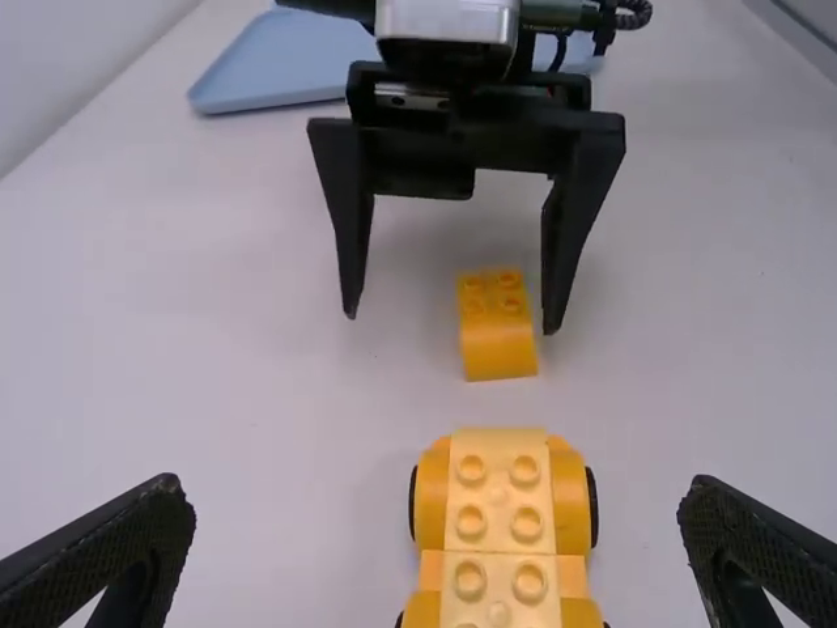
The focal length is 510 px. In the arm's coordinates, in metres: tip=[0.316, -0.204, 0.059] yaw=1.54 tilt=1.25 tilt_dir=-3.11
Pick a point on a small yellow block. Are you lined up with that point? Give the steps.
Small yellow block: at (497, 340)
Spot straight below the gripper: (472, 597)
Gap right in the image ≈ 0.015 m
Gap up in the image ≈ 0.107 m
Image right, in the arm's axes = (cos(yaw), sin(yaw)) = (cos(1.54), sin(1.54)) = (0.031, 1.000)
Image up, in the arm's axes = (-sin(yaw), cos(yaw)) = (-1.000, 0.031)
Move = gap right * image right + gap up * image up = 0.015 * (0.031, 1.000) + 0.107 * (-1.000, 0.031) = (-0.107, 0.018) m
Goal = tip + move = (0.316, -0.204) + (-0.107, 0.018) = (0.209, -0.186) m
Length of the move = sqrt((-0.107)^2 + 0.018^2) = 0.109 m
Lined up (within 0.02 m)? 0.109 >= 0.02, so no
